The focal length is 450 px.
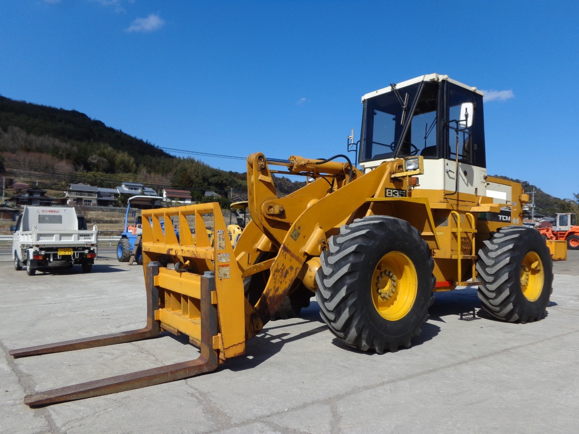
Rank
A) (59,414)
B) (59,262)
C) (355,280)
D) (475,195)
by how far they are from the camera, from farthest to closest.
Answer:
(59,262)
(475,195)
(355,280)
(59,414)

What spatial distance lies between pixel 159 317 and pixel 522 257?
197 inches

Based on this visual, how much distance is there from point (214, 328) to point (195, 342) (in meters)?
0.53

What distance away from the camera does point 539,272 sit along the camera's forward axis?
701 centimetres

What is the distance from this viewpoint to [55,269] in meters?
14.3

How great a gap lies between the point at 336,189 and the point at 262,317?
215 centimetres

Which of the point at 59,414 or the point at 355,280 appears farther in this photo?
the point at 355,280

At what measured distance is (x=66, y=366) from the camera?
436 centimetres

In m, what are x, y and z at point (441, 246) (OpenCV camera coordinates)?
(2.11, 0.40, 6.24)

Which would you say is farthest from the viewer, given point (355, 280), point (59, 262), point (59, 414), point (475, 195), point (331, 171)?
point (59, 262)

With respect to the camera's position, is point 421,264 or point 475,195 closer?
point 421,264

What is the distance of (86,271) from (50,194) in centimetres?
4519

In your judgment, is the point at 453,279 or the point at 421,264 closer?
the point at 421,264

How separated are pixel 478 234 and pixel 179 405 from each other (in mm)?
5313

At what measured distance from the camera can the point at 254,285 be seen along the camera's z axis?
5.64 m

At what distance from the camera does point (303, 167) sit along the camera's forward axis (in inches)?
208

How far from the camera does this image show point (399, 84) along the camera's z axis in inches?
269

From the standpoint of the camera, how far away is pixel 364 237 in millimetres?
4578

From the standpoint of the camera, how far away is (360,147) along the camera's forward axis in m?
7.33

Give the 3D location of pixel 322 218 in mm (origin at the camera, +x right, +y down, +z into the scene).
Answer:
(369, 18, 4957)

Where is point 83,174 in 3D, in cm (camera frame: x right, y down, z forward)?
(-3060, -627, 6688)

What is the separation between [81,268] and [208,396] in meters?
12.9

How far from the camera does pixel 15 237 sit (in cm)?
1457
